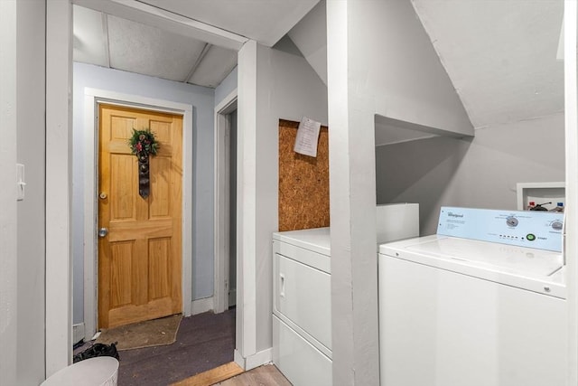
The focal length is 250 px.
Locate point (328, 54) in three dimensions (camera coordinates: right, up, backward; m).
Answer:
(0.18, 0.62, -1.14)

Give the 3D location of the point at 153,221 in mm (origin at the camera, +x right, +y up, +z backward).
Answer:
(-1393, -287, -2609)

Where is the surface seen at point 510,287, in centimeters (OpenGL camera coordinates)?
(66, -28, -76)

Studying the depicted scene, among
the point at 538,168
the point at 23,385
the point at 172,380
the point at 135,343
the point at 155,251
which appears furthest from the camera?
the point at 155,251

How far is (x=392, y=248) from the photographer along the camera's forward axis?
110 cm

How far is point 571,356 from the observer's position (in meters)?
0.49

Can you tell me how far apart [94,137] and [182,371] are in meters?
2.08

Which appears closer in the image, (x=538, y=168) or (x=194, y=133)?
(x=538, y=168)

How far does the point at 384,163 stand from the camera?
2.23 metres

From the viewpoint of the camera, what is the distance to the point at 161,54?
214cm

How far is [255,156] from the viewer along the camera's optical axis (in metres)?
1.77

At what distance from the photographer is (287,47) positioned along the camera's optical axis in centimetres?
191

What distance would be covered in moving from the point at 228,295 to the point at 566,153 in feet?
9.52

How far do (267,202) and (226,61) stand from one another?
4.50 ft

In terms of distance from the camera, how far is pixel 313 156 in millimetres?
2033

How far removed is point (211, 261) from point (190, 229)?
0.43m

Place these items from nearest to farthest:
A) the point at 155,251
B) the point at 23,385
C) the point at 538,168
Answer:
1. the point at 23,385
2. the point at 538,168
3. the point at 155,251

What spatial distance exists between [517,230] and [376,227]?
0.57 m

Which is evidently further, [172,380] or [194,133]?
[194,133]

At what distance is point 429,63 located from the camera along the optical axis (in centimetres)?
136

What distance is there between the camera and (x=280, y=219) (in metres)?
1.88

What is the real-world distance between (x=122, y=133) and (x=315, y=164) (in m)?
1.92
